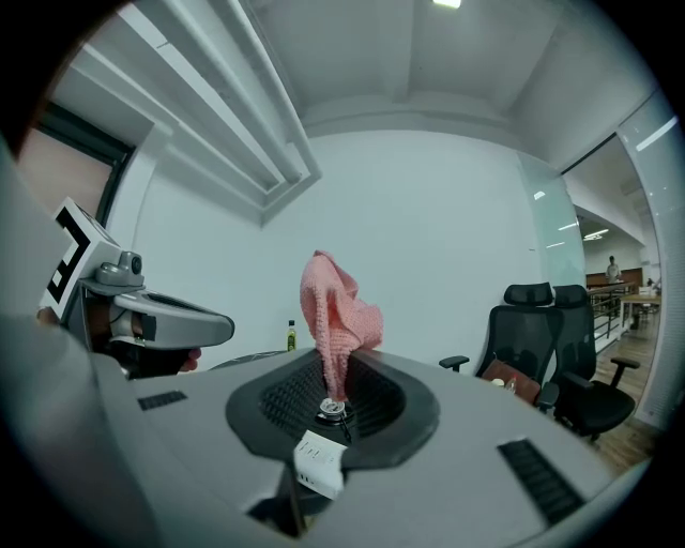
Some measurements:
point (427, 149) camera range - 113.2 centimetres
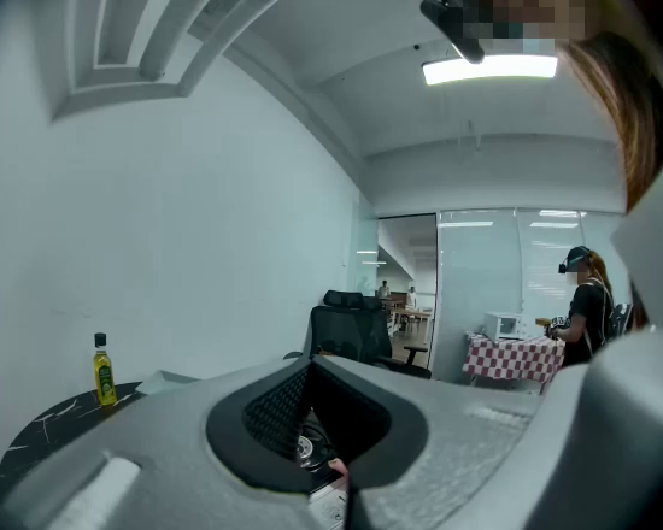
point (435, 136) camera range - 232.3 centimetres
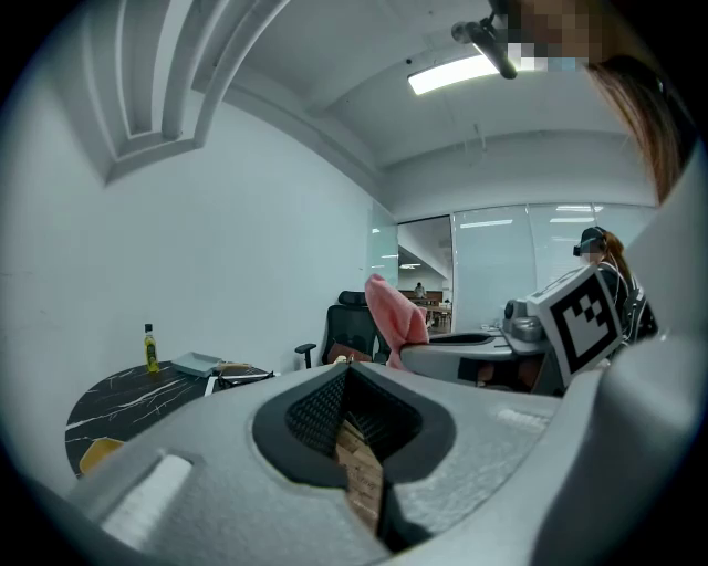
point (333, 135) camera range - 190.0 centimetres
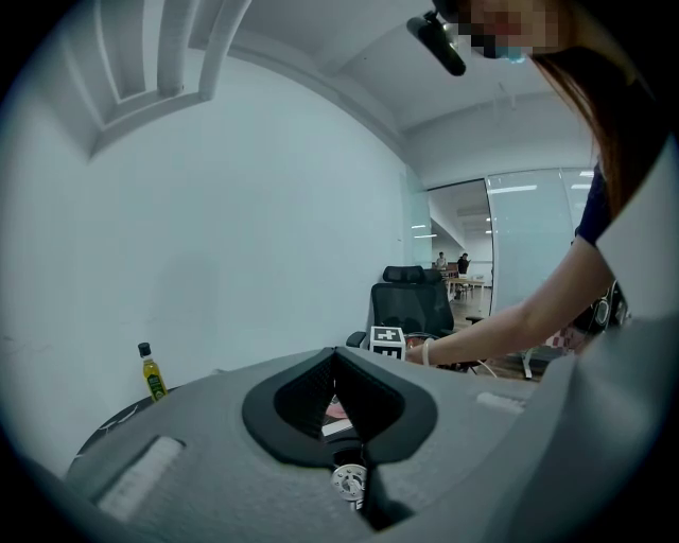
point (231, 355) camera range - 63.1 centimetres
